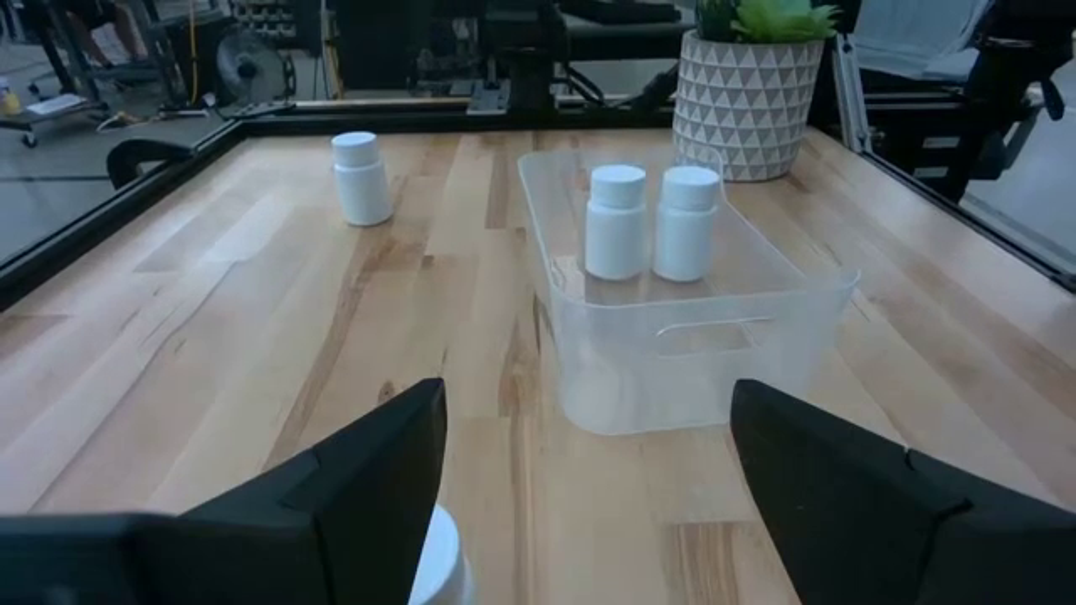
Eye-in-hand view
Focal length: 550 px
<question>Which side should I shove the potted plant from, right or left, so it slides out of the frame across the closer side edge?</question>
<answer>left</answer>
<question>Is the potted plant lost if only the right half of the frame is kept?</question>
<answer>no</answer>
